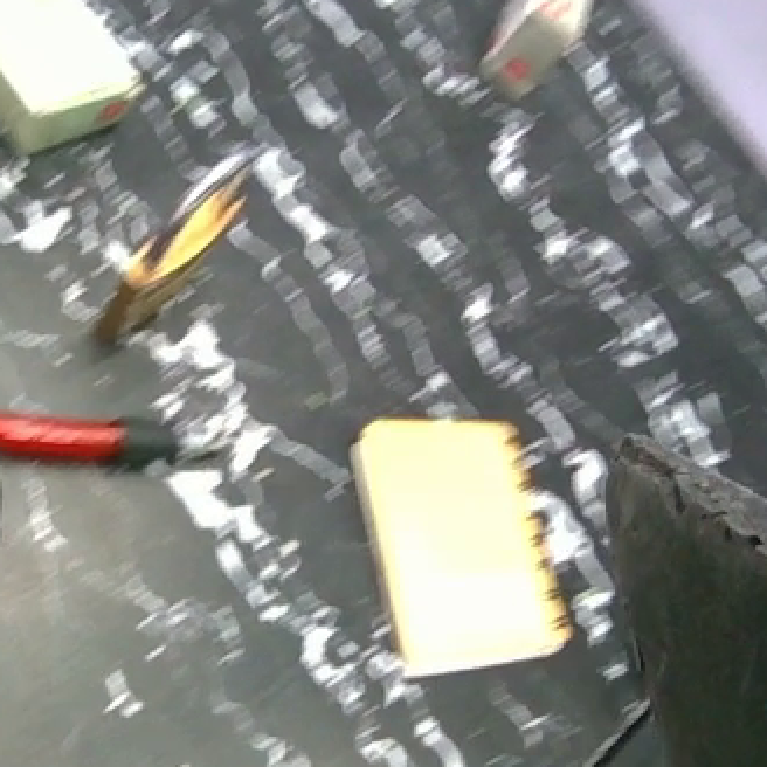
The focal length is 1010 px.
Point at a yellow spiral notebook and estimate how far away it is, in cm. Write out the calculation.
Position in the image: (440, 478)
Endpoints: (429, 419), (492, 664)
Span in the image = √((492 - 429)² + (664 - 419)²) = 253 px
True span ≈ 11.0 cm
Depth = focal length × true span / span in the image = 1010 × 11.0 / 253 = 43.9 cm
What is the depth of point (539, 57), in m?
0.614
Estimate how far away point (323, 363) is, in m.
0.470
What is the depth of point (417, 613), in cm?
41.9
